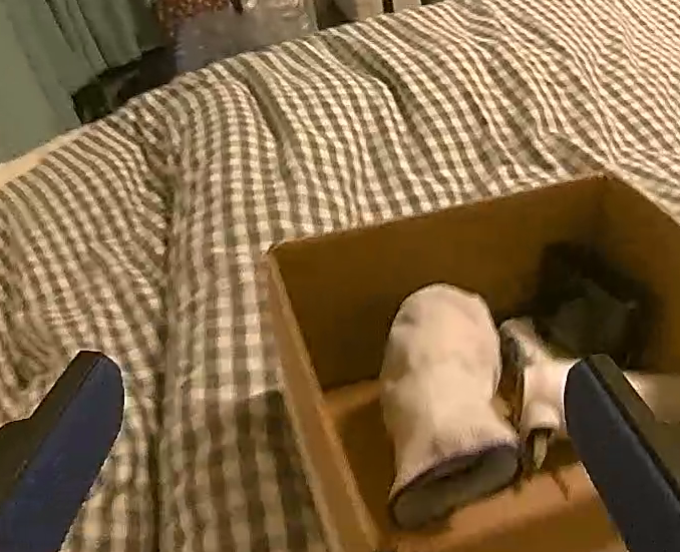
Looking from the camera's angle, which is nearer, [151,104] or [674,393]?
[674,393]

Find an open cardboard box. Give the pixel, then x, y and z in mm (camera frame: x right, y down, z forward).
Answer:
[437,254], at (56, -12, 354)

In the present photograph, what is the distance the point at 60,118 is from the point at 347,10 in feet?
4.40

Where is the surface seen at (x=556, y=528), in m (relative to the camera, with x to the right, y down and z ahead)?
(0.072, 0.088, 0.189)

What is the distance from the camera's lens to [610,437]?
9.1 centimetres

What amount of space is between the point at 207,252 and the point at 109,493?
0.676 ft

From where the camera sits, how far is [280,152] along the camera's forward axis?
1.935ft

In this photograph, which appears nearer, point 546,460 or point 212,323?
point 546,460

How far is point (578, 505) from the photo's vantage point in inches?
7.27

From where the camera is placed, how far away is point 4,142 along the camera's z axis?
57.78 inches

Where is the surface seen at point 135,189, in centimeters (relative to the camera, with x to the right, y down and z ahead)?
(-24.0, -9.7, 69.4)

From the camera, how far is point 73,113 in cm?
226.2

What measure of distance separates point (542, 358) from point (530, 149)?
33.4 cm

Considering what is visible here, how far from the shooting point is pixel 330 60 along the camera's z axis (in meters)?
0.79

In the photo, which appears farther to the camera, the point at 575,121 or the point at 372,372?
the point at 575,121

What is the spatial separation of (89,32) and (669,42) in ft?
8.61

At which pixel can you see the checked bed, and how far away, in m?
(568,99), 0.659 m

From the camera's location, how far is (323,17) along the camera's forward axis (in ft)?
8.79

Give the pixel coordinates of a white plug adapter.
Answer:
[553, 375]

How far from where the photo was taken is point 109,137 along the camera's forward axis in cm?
78.2

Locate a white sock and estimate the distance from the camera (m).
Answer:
[442,400], 0.275 m
